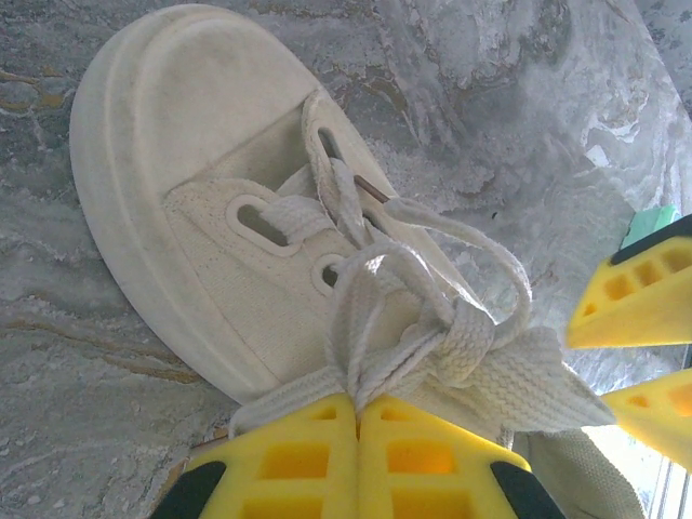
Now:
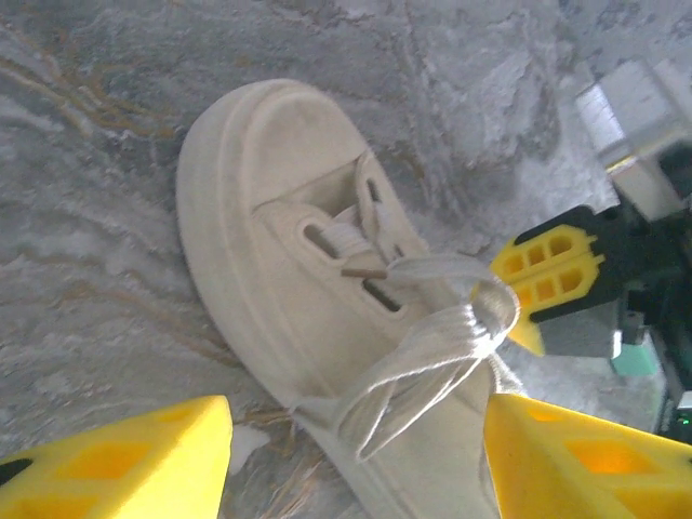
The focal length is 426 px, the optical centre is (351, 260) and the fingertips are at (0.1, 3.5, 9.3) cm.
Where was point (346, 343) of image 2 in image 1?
[312, 350]
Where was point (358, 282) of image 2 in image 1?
[317, 273]
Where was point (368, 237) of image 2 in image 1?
[326, 208]
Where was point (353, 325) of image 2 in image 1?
[317, 329]
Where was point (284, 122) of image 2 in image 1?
[187, 68]
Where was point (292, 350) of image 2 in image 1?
[247, 367]
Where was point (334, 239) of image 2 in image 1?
[278, 220]
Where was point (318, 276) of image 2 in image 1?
[264, 271]
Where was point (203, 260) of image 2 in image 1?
[120, 265]
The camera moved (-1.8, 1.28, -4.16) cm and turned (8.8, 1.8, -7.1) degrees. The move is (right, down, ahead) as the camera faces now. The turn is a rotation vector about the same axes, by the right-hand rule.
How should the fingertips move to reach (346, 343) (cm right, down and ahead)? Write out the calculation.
Same point in image 1: (312, 350)
Lens distortion: small
Corrected for the turn = (312, 350) rotated by (-8.8, -1.8, 7.1) degrees = (281, 415)
Parallax in y = 415 − 343 = 72 px
Pixels from centre = 415 − 260 = 155 px
Depth = (focal length × move down − pixels from centre × move ahead) / parallax = (426 × 1.28 − 155 × (-4.16)) / 72 = (545.28 − (-644.8)) / 72 = 1190.08 / 72 = 16.5 cm
Right of the camera = (x − centre x) × depth / focal length = (346 − 351) × 16.5 / 426 = -0.2 cm
Down from the camera = (y − centre y) × depth / focal length = (343 − 260) × 16.5 / 426 = 3.2 cm
From the fingertips = (right, down, depth) − fingertips = (-0.2, 3.2, 16.5) − (0.1, 3.5, 9.3) = (-0.3, -0.3, 7.2) cm
Would closing now pinch that exact spot? no
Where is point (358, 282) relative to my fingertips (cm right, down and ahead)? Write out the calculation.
Same point in image 1: (317, 273)
Lens distortion: small
Corrected for the turn = (317, 273) rotated by (-8.8, -1.8, 7.1) degrees = (297, 334)
Parallax in x = 297 − 358 = -61 px
Pixels from centre = 297 − 351 = -54 px
Depth = (focal length × move right − pixels from centre × move ahead) / parallax = (426 × (-1.8) − (-54) × (-4.16)) / (-61) = (-766.8 − 224.64) / (-61) = -991.44 / (-61) = 16.3 cm
Right of the camera = (x − centre x) × depth / focal length = (358 − 351) × 16.3 / 426 = 0.3 cm
Down from the camera = (y − centre y) × depth / focal length = (282 − 260) × 16.3 / 426 = 0.8 cm
From the fingertips = (right, down, depth) − fingertips = (0.3, 0.8, 16.3) − (0.1, 3.5, 9.3) = (0.2, -2.7, 7.0) cm
Would closing now pinch that exact spot? no
